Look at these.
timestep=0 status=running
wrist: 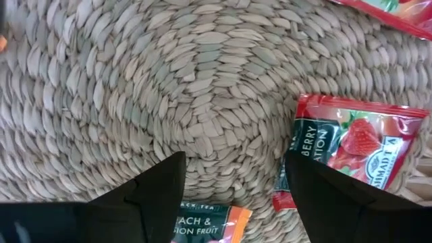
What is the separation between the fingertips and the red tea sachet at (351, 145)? Estimated at 6.0 centimeters.
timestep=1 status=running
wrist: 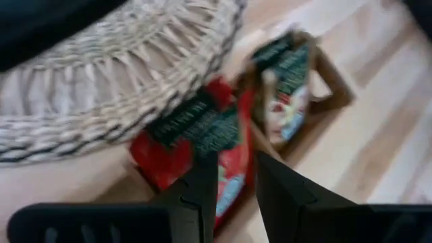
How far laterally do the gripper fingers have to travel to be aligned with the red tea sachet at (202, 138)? Approximately 1.8 centimeters left.
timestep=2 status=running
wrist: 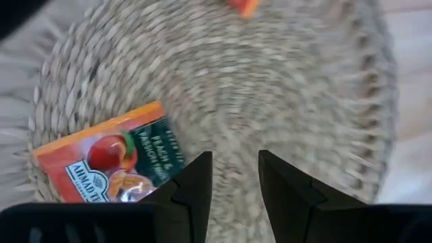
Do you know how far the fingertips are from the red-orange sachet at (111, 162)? Approximately 7.8 centimeters.
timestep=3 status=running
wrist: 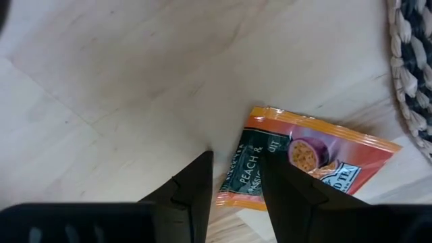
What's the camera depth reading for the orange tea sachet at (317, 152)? That's 10.9 centimeters.
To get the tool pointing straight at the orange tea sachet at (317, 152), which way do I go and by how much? The move is 4.0 centimeters right and 0.5 centimeters up.
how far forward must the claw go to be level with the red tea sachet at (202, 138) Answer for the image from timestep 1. About 1.2 centimeters along the axis.
